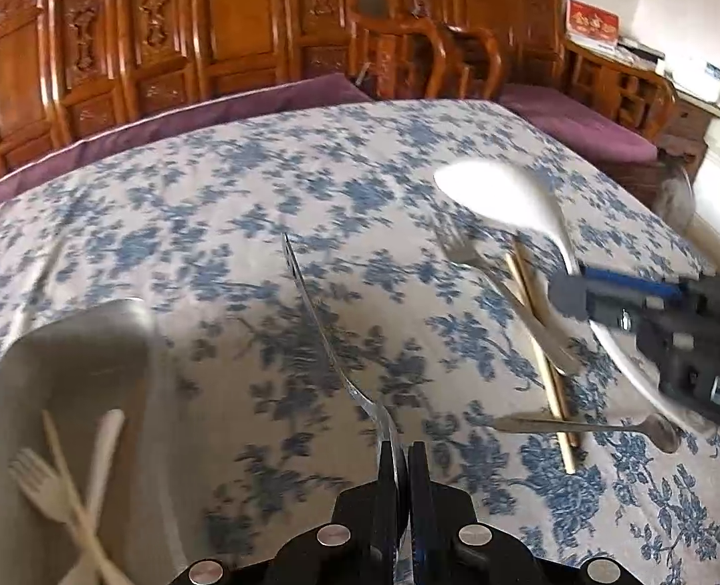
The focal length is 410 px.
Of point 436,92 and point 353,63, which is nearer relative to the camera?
point 436,92

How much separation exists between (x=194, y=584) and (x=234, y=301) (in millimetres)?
245

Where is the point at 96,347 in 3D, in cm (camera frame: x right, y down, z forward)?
(-17.3, 2.9, 22.7)

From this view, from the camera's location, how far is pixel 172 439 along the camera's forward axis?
0.211 m

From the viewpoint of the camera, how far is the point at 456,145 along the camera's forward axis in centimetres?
51.1

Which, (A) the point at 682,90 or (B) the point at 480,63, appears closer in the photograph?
(B) the point at 480,63

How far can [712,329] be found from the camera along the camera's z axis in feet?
0.303

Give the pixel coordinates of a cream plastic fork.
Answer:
(37, 486)

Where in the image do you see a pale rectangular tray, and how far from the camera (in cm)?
[70,338], 21.6 cm

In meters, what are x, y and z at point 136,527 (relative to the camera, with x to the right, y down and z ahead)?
(-0.125, 0.119, 0.171)

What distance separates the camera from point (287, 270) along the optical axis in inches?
12.47

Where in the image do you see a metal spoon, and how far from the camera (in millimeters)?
(591, 427), 209 millimeters

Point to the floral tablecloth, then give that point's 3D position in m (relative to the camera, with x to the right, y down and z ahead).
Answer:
(284, 178), at (-0.082, -0.124, 0.429)

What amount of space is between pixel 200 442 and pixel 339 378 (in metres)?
0.092

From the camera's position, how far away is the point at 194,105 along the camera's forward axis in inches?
39.78

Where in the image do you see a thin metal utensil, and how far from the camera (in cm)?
[324,331], 27.2 cm

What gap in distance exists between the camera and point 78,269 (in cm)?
32.8

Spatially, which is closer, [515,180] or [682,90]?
[515,180]

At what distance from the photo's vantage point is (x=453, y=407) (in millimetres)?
231

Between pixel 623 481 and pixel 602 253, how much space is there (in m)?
0.240

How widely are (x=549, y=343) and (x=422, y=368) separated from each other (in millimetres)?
93

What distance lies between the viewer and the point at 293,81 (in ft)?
3.670
